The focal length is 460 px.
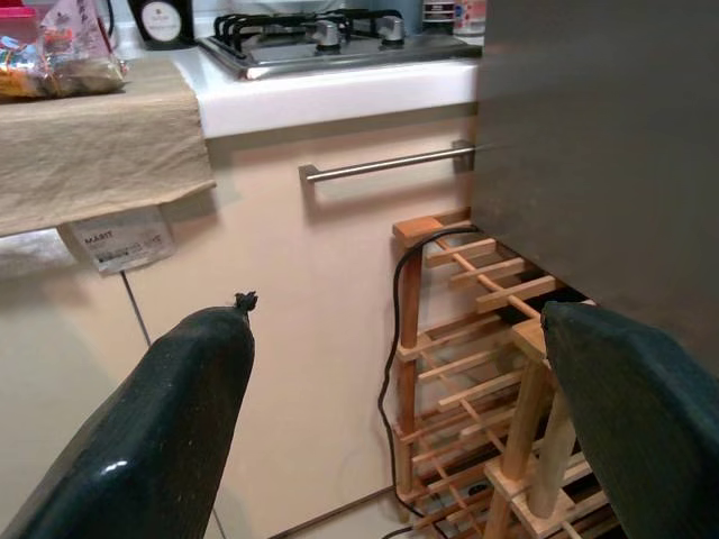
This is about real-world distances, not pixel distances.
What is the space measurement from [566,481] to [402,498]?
0.453 m

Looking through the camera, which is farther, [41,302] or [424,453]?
[424,453]

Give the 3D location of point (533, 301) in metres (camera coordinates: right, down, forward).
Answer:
(0.153, 0.026, 0.417)

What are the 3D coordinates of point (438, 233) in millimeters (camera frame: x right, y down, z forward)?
(78, -43, 488)

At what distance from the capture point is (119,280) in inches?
16.71

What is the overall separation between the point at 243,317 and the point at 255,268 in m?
0.392

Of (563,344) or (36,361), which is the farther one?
(36,361)

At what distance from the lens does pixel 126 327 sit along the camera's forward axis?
0.451 meters

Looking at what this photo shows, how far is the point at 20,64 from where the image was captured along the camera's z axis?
13.60 inches

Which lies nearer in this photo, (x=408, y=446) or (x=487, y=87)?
(x=487, y=87)

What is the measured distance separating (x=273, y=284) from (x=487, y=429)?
0.275 m

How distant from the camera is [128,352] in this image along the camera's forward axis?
46.5 centimetres

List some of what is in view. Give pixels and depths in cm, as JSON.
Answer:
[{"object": "cream cabinet", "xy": [291, 291], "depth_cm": 50.7}]

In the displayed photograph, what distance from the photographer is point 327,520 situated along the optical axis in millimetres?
825

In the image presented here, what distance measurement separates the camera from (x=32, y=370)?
0.438m

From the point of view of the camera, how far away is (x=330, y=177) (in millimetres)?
435

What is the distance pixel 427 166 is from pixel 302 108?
0.496 ft

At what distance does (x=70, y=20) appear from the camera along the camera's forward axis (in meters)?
0.360
